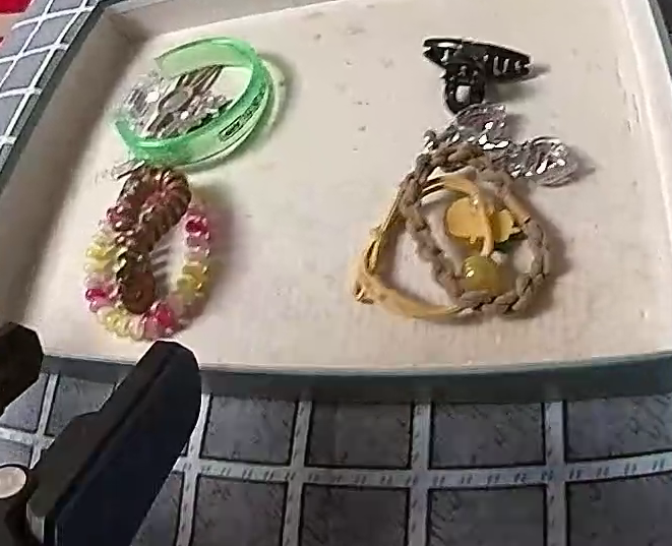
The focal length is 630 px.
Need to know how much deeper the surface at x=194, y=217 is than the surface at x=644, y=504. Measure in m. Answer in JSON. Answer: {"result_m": 0.095}
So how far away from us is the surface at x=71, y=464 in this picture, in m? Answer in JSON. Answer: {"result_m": 0.081}
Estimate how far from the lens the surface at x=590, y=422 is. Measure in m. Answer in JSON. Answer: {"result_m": 0.169}
